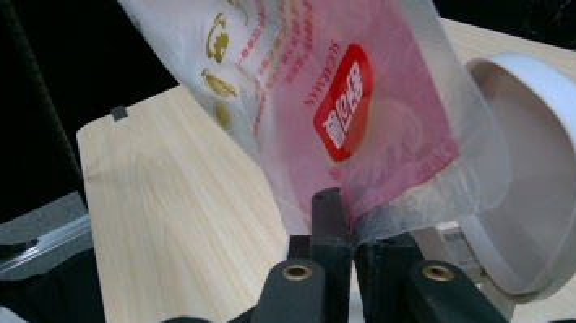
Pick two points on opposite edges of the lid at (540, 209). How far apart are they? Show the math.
Actual size ~ 7.1 cm
Endpoints: (535, 297), (549, 67)
Size in the image = sqrt((549 - 535)**2 + (297 - 67)**2) = 230 px
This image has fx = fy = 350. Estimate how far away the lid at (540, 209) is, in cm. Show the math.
Depth = focal length * actual size / size in the image = 350 * 7.1 / 230 = 10.8 cm
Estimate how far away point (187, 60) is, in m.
0.166
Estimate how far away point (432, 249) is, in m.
0.139
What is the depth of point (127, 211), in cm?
37.2
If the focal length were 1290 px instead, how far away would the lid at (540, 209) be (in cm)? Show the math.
Depth = focal length * actual size / size in the image = 1290 * 7.1 / 230 = 39.8 cm
